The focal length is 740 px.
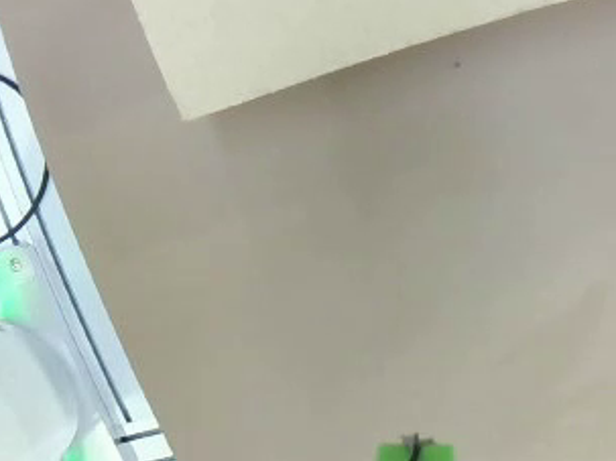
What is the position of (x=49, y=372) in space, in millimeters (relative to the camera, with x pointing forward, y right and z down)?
(566, -215, 114)

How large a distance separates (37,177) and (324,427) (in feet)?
1.009

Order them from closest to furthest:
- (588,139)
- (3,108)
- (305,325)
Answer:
(588,139) → (305,325) → (3,108)

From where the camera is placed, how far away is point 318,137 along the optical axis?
0.384m

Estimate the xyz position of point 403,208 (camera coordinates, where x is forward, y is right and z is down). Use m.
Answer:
(0.389, 0.051, -0.012)

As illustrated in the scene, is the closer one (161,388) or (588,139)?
(588,139)

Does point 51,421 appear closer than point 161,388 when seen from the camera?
No

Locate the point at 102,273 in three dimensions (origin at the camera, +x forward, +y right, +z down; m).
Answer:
(0.412, -0.120, 0.024)

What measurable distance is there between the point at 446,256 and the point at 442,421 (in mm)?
103

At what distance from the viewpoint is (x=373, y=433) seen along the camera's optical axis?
0.424 m

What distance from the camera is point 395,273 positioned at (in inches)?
15.69

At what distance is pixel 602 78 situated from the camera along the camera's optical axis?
0.363 metres

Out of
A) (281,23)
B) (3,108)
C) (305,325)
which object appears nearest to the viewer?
(281,23)

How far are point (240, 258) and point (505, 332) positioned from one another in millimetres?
156

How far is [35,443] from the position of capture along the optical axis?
0.526 meters

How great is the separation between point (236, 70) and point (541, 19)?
18.3cm

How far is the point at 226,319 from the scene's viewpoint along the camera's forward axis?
41.3cm

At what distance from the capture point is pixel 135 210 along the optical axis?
401 millimetres

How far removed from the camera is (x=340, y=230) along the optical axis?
395 millimetres

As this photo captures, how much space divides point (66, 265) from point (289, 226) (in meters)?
0.259

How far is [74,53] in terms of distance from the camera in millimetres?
382

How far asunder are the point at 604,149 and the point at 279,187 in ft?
0.587

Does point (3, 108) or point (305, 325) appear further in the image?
point (3, 108)
